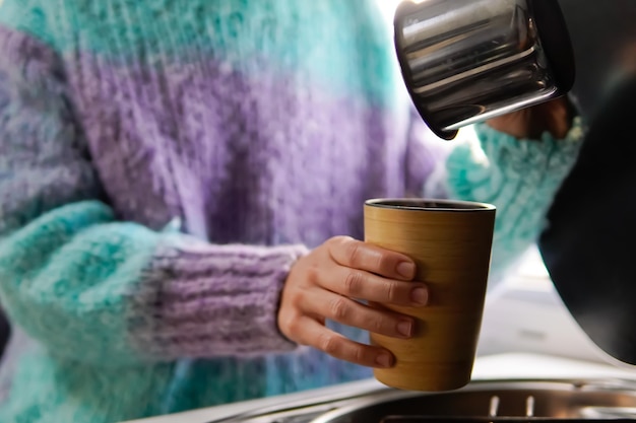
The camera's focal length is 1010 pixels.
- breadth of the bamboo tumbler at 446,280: 8 centimeters
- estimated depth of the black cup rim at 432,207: 69 centimeters
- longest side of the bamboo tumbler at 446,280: 12 centimeters
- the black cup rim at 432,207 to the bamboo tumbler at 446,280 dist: 6 centimeters
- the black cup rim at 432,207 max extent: 9 centimeters
